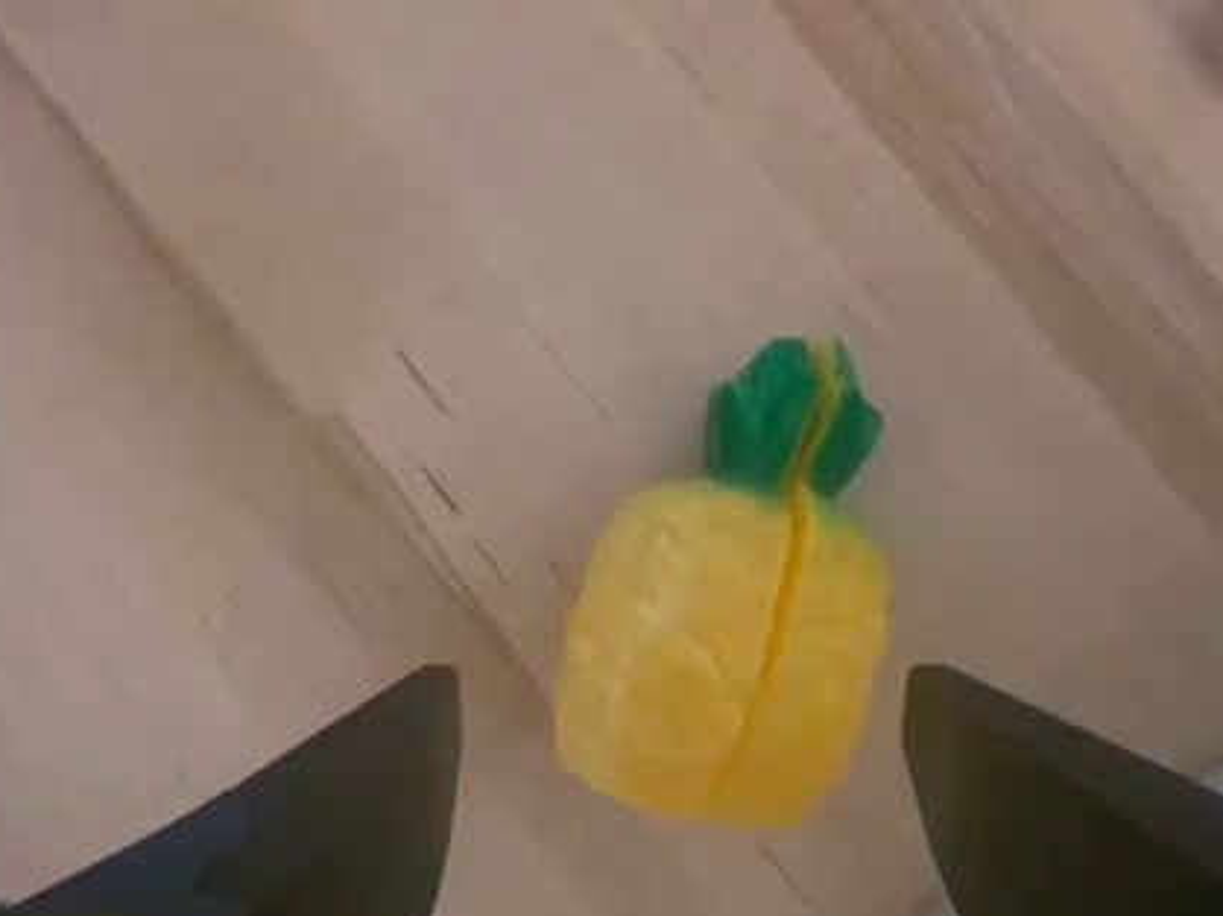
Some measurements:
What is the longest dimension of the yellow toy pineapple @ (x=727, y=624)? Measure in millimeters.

76

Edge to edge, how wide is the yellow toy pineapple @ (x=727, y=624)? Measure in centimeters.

4.4

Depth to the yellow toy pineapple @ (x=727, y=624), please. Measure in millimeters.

131

